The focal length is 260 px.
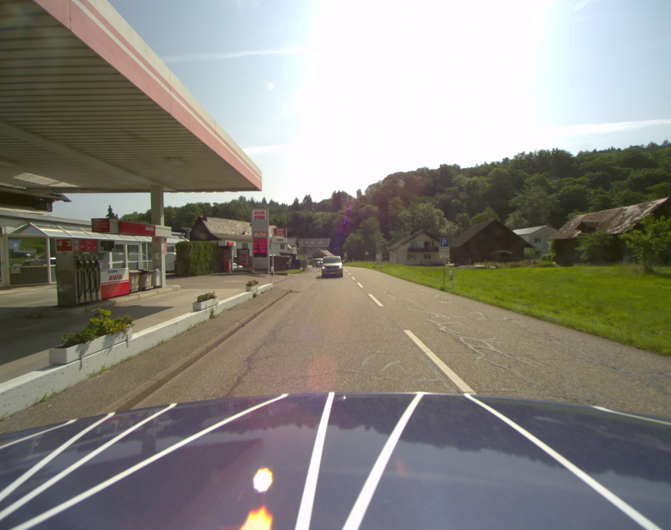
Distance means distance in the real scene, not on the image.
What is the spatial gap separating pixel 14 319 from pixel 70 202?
928 inches

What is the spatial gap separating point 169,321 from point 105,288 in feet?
10.9

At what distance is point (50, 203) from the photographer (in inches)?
939

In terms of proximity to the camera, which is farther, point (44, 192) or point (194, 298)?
point (44, 192)

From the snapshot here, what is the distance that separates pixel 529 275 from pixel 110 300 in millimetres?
27124

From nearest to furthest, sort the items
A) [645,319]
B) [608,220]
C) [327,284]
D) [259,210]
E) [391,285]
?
[645,319] < [327,284] < [391,285] < [259,210] < [608,220]

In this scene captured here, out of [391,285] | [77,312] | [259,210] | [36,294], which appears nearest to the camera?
[77,312]

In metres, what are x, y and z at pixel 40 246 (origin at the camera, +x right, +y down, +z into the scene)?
(-14.12, -0.87, 12.37)

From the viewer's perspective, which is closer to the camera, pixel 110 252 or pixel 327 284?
pixel 110 252

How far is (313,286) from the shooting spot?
16896 mm

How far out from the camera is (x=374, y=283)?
69.9ft

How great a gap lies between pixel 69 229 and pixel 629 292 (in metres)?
29.9

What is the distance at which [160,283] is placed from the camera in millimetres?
11048

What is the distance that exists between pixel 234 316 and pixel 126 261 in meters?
15.0

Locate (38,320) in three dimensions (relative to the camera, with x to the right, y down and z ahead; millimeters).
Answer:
(-7574, 1404, 6627)

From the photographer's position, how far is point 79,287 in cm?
744

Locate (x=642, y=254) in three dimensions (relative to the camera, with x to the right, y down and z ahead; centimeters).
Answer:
(2059, -72, 1792)

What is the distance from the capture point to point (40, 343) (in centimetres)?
523

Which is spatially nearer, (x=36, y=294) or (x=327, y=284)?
(x=36, y=294)

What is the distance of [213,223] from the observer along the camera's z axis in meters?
47.0

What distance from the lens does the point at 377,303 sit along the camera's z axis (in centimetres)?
1103

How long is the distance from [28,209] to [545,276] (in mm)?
42881

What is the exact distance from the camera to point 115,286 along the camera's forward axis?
8.69m
